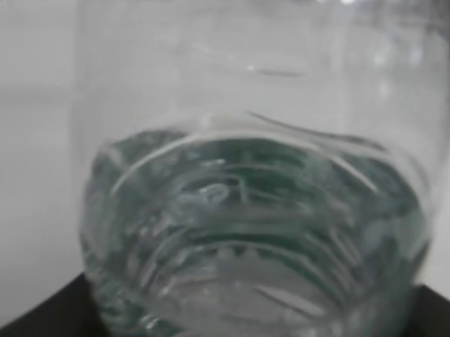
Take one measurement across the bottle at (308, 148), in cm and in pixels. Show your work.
Real span ≈ 25.9 cm
Endpoints: (74, 148), (449, 148)
Span in the image = 449 - 74 = 375 px
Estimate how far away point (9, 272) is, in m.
0.178
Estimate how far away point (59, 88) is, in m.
0.334
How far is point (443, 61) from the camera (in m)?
0.404
